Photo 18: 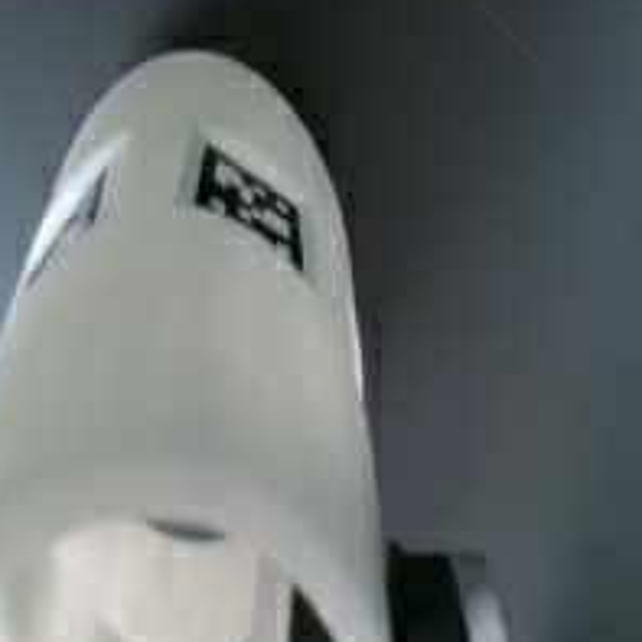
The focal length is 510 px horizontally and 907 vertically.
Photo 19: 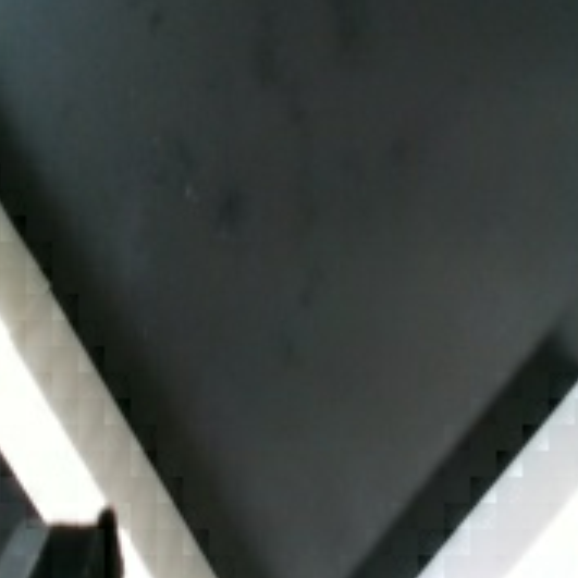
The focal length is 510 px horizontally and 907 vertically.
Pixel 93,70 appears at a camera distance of 19.1 cm.
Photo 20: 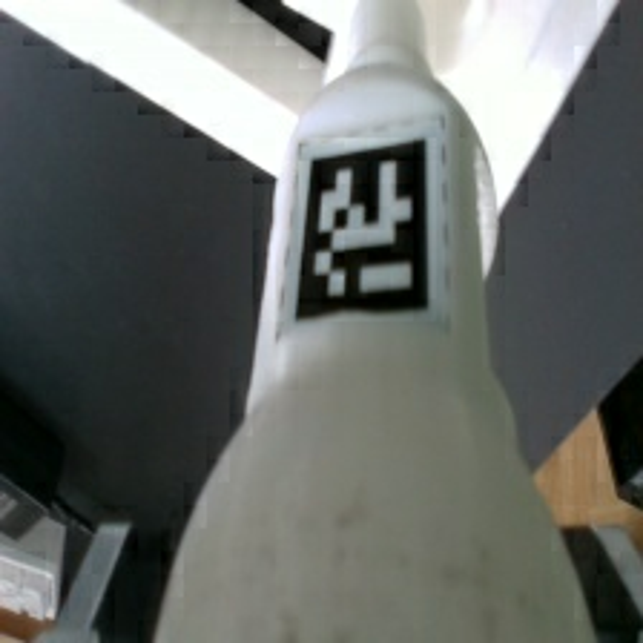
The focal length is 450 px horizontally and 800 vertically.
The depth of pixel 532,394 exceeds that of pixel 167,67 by 12.9 cm.
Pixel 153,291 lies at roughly 27.6 cm from the camera.
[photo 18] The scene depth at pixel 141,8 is 15.8 cm.
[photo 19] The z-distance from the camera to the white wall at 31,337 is 18.4 cm.
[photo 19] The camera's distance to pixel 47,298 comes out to 19.9 cm.
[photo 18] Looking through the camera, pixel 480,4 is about 15.6 cm away.
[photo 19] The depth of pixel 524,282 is 20.0 cm.
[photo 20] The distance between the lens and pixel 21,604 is 37.1 cm.
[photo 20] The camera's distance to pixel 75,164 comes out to 23.7 cm.
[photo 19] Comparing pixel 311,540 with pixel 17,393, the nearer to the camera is pixel 17,393.
